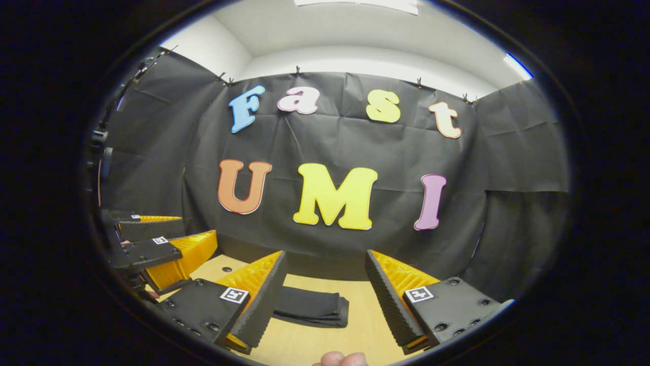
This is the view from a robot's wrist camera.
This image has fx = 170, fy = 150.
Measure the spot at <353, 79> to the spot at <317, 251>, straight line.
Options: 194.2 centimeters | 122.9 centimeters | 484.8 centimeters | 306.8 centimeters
122.9 centimeters
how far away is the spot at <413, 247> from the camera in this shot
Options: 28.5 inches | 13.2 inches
28.5 inches
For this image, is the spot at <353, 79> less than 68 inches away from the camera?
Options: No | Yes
Yes
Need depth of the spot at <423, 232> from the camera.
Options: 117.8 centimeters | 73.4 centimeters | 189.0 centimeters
73.4 centimeters
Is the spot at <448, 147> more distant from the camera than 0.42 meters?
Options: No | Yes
Yes
